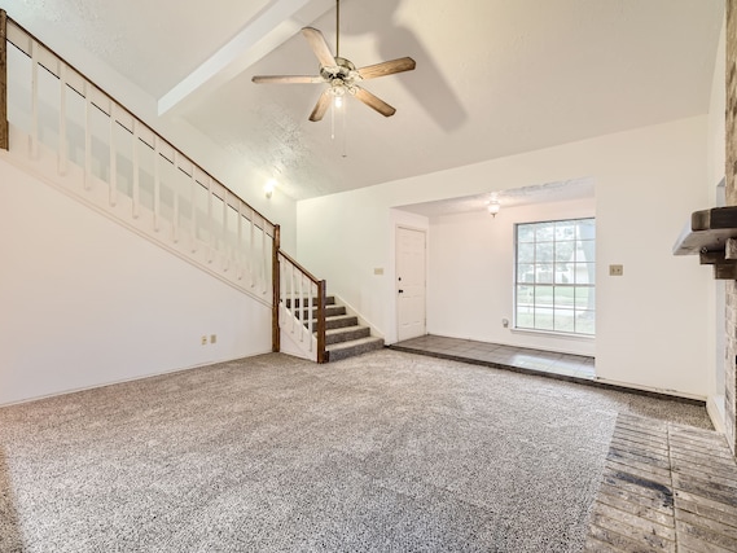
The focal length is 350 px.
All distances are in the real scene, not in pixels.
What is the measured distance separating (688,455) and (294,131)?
5152 mm

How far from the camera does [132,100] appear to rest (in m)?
5.17

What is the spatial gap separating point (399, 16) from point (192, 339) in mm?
4211

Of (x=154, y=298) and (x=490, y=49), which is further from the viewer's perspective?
(x=154, y=298)

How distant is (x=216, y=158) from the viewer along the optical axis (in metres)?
5.96

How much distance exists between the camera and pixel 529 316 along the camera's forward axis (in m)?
5.31

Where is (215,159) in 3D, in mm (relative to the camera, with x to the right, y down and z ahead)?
(-2571, -1968, 5940)

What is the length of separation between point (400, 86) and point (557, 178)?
2033mm

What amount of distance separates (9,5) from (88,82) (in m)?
1.86

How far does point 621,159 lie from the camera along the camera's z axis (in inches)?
139

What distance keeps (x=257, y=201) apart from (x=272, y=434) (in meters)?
4.76

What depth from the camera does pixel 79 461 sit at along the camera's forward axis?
2.30m

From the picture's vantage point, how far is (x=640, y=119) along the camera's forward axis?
3.33m

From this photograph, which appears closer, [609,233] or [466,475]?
[466,475]

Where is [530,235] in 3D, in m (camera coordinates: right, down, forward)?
(2.49, -0.64, 5.30)

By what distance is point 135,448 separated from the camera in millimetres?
2466

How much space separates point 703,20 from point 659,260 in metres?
1.97

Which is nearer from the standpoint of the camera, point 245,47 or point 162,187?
point 245,47

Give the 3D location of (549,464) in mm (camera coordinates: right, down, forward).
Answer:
(1173, 1212, 2225)

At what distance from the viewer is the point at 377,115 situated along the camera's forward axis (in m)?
4.21

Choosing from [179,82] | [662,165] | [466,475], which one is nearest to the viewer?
[466,475]

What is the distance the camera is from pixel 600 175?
12.0 feet

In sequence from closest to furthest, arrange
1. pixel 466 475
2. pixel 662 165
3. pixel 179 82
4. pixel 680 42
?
pixel 466 475
pixel 680 42
pixel 662 165
pixel 179 82
